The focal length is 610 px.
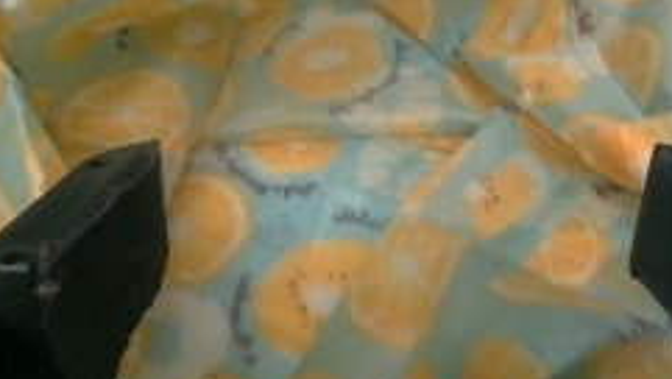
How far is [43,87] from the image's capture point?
21.1 cm

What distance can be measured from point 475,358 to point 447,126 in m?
0.11

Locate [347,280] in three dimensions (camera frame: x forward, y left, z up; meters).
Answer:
(0.210, -0.004, -0.031)

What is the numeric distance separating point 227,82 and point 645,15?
162 millimetres

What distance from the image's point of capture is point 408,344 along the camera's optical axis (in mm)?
179

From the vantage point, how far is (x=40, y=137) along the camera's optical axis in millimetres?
136

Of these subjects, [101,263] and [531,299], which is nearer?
[101,263]

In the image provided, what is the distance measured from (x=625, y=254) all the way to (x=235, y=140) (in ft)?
0.50

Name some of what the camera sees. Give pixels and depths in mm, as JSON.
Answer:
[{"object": "bag", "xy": [377, 137], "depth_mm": 240}]

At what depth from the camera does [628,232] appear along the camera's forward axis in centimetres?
17.6

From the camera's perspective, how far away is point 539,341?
132mm

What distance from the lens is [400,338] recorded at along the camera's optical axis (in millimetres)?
181

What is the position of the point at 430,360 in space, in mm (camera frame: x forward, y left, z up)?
(162, -25, -45)

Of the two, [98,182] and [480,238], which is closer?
[98,182]

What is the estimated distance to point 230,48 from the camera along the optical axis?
26.7 cm

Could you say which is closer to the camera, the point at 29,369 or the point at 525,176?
the point at 29,369

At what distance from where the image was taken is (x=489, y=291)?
0.494 feet

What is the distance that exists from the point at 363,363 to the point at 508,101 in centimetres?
10.6
